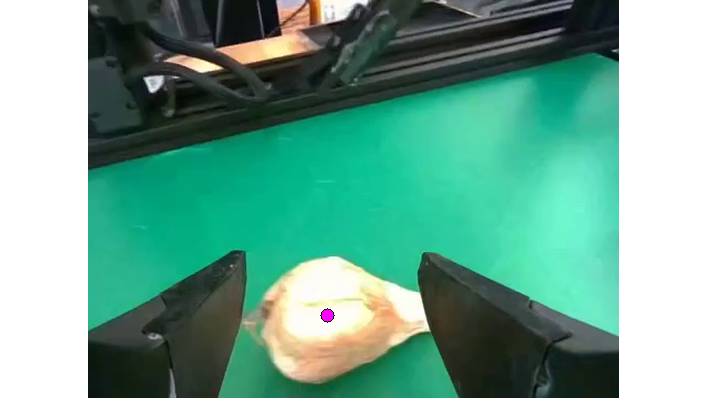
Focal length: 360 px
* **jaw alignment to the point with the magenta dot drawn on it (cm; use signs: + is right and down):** [-0.3, 1.2]
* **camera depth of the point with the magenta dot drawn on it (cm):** 10.6
